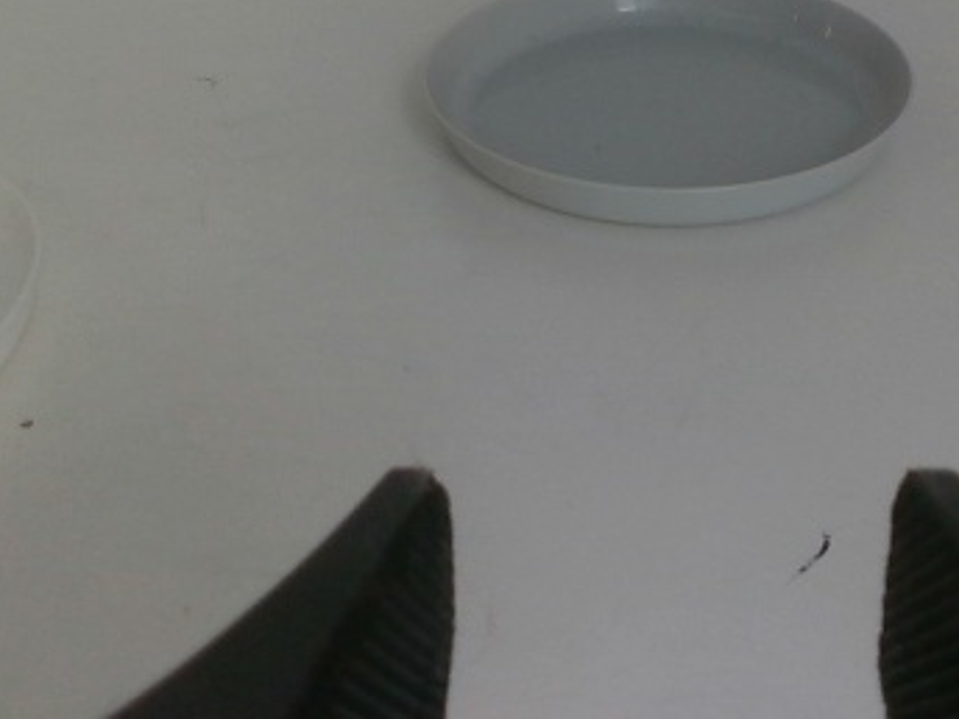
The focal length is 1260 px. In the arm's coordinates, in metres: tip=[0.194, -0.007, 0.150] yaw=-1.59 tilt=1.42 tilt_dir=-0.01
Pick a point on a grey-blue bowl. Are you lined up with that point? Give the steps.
Grey-blue bowl: pixel (667, 93)
Going straight down, the gripper lands: below the image
Error right in the image ~ 0.013 m
Error up in the image ~ 0.386 m
Image right, in the arm's axes = (cos(yaw), sin(yaw)) = (cos(-1.59), sin(-1.59)) = (-0.019, -1.000)
Image up, in the arm's axes = (-sin(yaw), cos(yaw)) = (1.000, -0.019)
Move = error right * image right + error up * image up = 0.013 * (-0.019, -1.000) + 0.386 * (1.000, -0.019) = (0.386, -0.020) m
New position = tip + move = (0.194, -0.007) + (0.386, -0.020) = (0.580, -0.027) m
Length of the move = sqrt(0.386**2 + (-0.020)**2) = 0.387 m
Lined up (within 0.02 m)? 0.387 >= 0.02, so no
